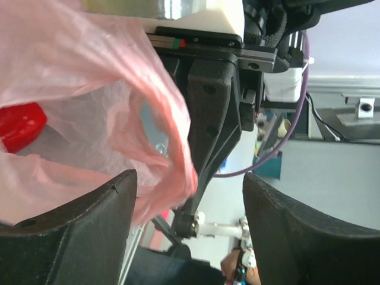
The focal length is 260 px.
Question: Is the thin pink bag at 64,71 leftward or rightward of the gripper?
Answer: Left.

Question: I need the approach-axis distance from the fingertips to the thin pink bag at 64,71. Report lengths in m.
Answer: About 0.017 m.

